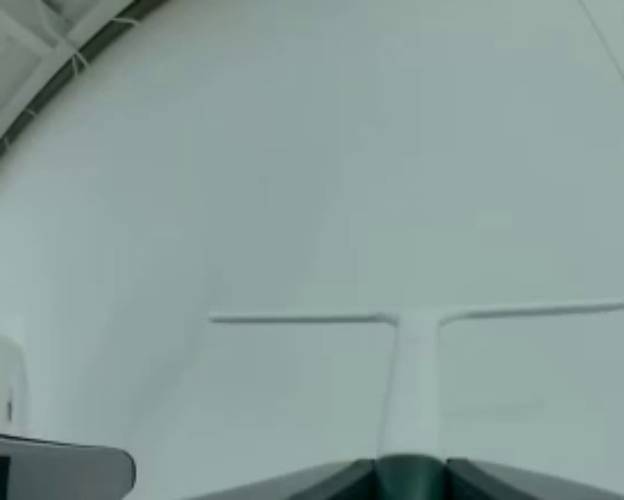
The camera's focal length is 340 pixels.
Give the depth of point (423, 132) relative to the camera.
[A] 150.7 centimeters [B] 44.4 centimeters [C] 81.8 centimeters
[B]
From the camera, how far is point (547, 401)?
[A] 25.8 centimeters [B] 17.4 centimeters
[A]
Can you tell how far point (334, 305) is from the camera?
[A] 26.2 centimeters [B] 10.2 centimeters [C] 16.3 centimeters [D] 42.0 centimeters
[D]
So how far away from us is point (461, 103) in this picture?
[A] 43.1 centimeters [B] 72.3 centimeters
[A]
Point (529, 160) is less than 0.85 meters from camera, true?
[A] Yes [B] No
[A]
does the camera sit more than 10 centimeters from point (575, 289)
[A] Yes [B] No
[A]
